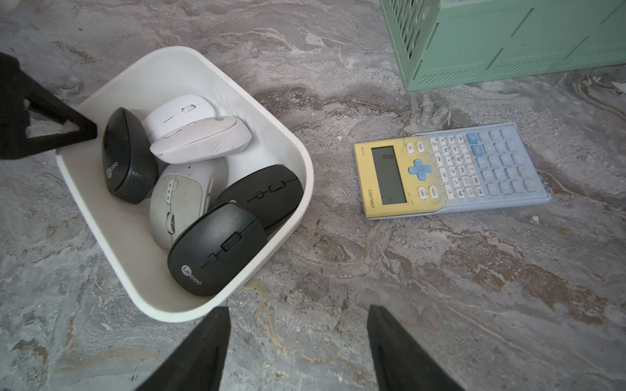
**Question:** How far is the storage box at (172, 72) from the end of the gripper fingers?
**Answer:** The Euclidean distance from the gripper fingertips to the storage box at (172, 72) is 274 mm.

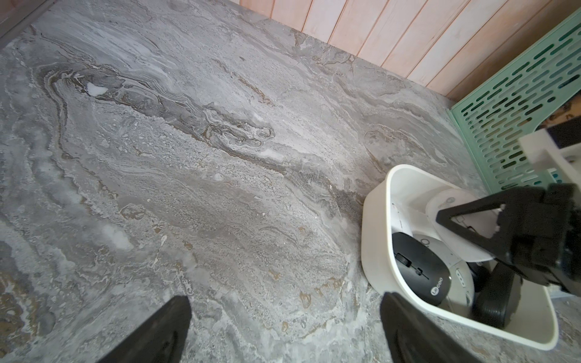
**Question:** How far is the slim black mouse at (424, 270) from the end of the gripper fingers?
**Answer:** The Euclidean distance from the gripper fingertips to the slim black mouse at (424, 270) is 194 mm.

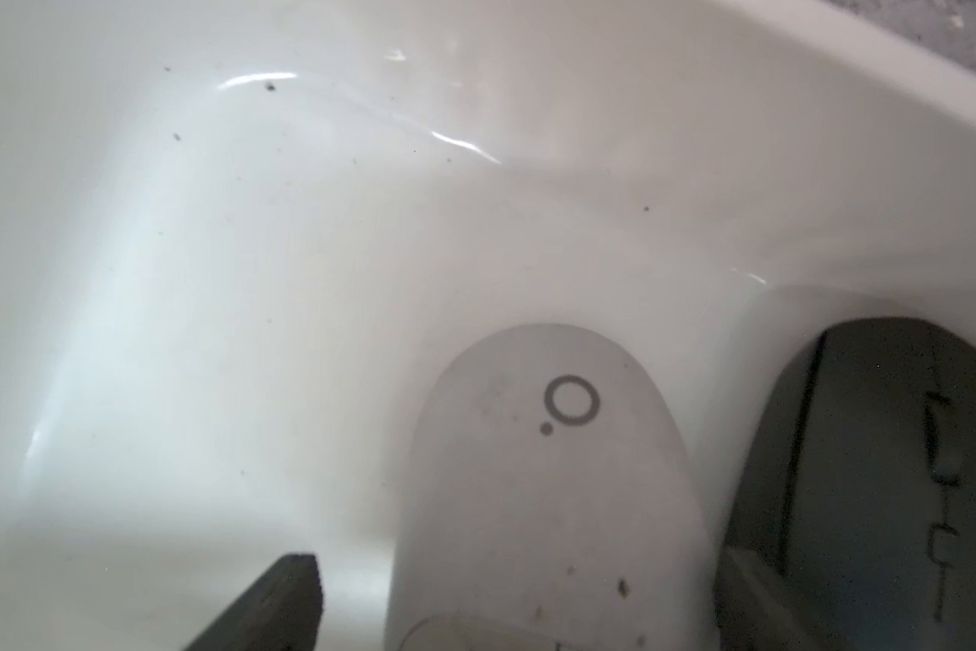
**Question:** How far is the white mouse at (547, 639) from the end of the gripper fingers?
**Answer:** The Euclidean distance from the gripper fingertips to the white mouse at (547, 639) is 17 mm.

